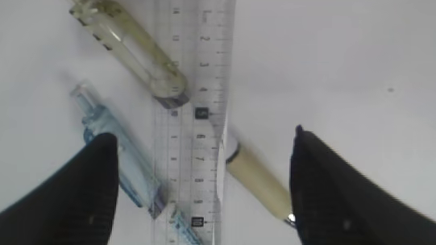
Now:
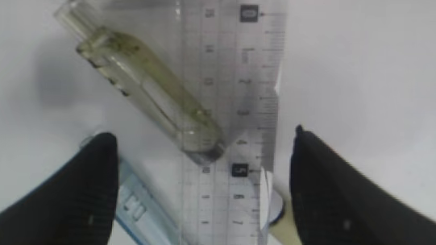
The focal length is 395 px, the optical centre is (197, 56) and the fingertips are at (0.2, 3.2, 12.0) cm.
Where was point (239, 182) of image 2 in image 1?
[201, 124]
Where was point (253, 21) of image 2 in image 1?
out of view
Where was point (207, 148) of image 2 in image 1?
[175, 95]
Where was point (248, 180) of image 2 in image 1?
[209, 122]
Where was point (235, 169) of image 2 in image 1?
[198, 112]
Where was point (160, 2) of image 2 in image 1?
out of view
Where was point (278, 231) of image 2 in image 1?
[233, 168]
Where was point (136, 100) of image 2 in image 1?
[117, 53]
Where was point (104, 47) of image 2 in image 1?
[92, 9]
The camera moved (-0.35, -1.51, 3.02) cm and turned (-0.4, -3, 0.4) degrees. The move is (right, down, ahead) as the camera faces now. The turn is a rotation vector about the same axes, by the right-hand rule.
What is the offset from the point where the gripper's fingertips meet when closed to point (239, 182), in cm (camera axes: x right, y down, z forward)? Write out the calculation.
In image 1: (201, 124)
Lens distortion: small
Without the rotation = (201, 124) rotated by (0.4, 3, -0.4) degrees = (222, 121)
Parallax in y = 121 - 182 = -61 px
Pixels from centre = 121 - 56 = 65 px
Depth = (focal length · move down - pixels from centre · move ahead) / parallax = (395 · (-1.51) - 65 · 3.02) / (-61) = (-596.45 - 196.3) / (-61) = -792.75 / (-61) = 13.0 cm
Right of the camera = (x - centre x) · depth / focal length = (239 - 197) · 13.0 / 395 = 1.4 cm
Down from the camera = (y - centre y) · depth / focal length = (182 - 56) · 13.0 / 395 = 4.1 cm
From the fingertips = (right, down, depth) - fingertips = (1.4, 4.1, 13.0) - (0.2, 3.2, 12.0) = (1.2, 0.9, 1.0) cm
Would closing now pinch that exact spot? maybe
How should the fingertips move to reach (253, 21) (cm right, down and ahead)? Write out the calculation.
In image 1: out of view, so can't triangulate
Depth ≈ 11.5 cm
Right of the camera = (x - centre x) · depth / focal length = (253 - 197) · 11.5 / 395 = 1.6 cm
Down from the camera = (y - centre y) · depth / focal length = (21 - 56) · 11.5 / 395 = -1.0 cm
From the fingertips = (right, down, depth) - fingertips = (1.6, -1.0, 11.5) - (0.2, 3.2, 12.0) = (1.4, -4.2, -0.5) cm
Would closing now pinch that exact spot? no
